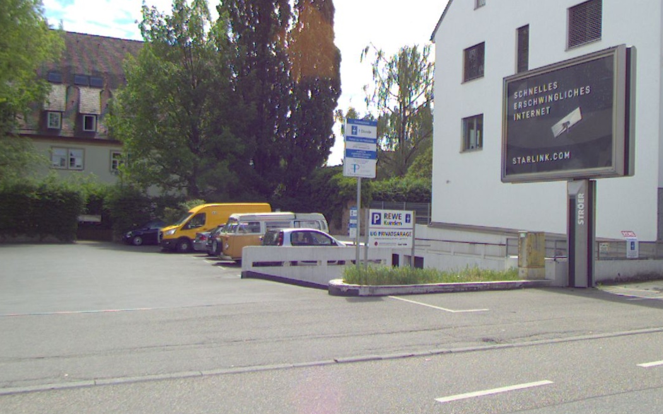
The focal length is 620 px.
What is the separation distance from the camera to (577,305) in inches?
435

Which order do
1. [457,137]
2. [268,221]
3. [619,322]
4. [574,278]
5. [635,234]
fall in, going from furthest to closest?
[457,137] > [268,221] > [635,234] > [574,278] > [619,322]

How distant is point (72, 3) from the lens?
2106 millimetres

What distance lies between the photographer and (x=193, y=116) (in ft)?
130

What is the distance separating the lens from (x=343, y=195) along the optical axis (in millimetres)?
39777

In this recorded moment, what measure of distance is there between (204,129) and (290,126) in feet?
20.3

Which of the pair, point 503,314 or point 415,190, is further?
point 415,190

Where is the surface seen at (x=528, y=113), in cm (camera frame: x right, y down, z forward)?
(518, -235, 1622)

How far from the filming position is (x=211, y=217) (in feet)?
105

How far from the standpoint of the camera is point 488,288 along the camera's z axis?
13.2 m

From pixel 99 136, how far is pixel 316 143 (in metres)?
22.2

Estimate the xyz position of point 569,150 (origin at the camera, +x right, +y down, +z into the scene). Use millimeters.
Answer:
(5781, -1320, 14968)

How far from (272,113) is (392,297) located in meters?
34.6

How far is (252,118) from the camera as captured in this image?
4516cm

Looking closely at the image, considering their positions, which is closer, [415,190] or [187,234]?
[187,234]

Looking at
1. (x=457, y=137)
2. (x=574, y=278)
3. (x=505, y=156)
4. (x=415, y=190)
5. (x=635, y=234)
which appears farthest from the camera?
(x=415, y=190)

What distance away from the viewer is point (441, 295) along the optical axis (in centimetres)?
1219

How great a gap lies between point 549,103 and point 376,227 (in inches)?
228

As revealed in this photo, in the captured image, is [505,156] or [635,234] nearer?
[505,156]

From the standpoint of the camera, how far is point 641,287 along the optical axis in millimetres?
14061

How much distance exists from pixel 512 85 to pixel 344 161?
20.2ft

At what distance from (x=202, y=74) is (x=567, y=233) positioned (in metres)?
29.5

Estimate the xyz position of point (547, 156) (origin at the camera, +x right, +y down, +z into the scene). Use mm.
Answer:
(5456, -1220, 15596)
